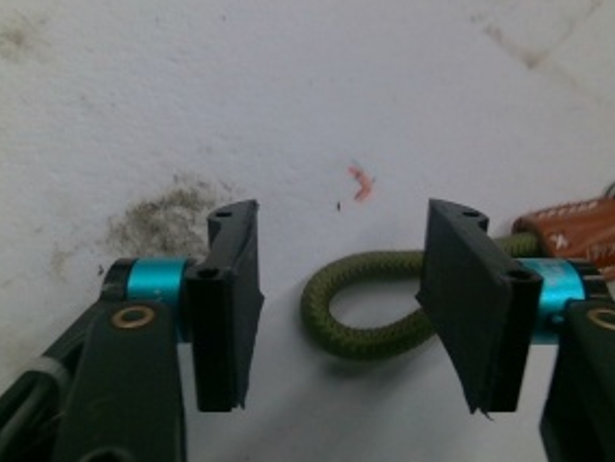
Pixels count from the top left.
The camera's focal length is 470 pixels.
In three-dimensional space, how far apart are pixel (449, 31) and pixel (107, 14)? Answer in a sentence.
The distance from pixel (449, 31) to pixel (107, 14) is 11.8 cm.

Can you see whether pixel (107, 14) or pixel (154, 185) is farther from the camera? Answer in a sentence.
Seen from the camera, of pixel (107, 14) and pixel (154, 185) the further one is pixel (107, 14).

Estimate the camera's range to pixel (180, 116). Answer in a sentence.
In this image, the depth of pixel (180, 116) is roughly 13.4 cm.

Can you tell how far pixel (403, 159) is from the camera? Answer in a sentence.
Relative to the camera, pixel (403, 159) sits at a depth of 14.5 cm.

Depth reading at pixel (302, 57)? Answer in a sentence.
Pixel (302, 57) is at a depth of 15.3 cm.

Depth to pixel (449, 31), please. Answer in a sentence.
From the look of it, pixel (449, 31) is 17.4 cm from the camera.

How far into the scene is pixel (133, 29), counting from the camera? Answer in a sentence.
The distance between the lens and pixel (133, 29) is 14.4 cm.

